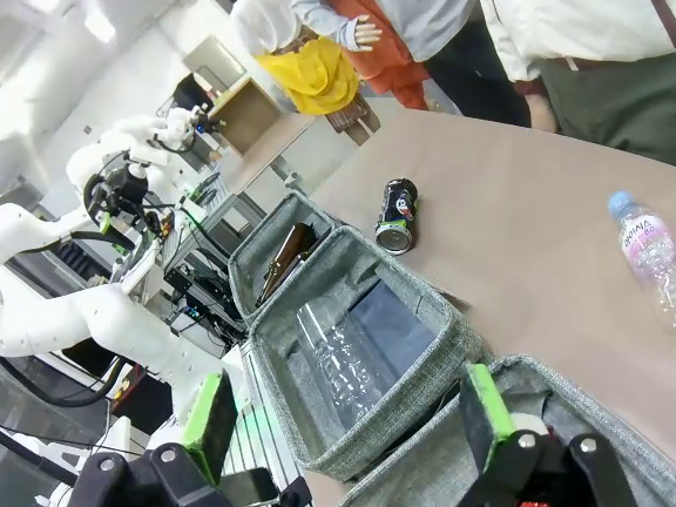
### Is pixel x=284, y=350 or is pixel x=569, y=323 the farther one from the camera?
pixel x=284, y=350

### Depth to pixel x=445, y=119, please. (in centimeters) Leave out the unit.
85.9

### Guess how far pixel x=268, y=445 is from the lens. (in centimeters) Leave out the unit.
76.6

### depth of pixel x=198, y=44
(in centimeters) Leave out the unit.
449.2

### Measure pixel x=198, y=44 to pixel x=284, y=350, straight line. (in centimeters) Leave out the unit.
494.1

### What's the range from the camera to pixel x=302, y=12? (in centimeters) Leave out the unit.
107.4

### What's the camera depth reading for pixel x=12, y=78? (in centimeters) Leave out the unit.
242.9

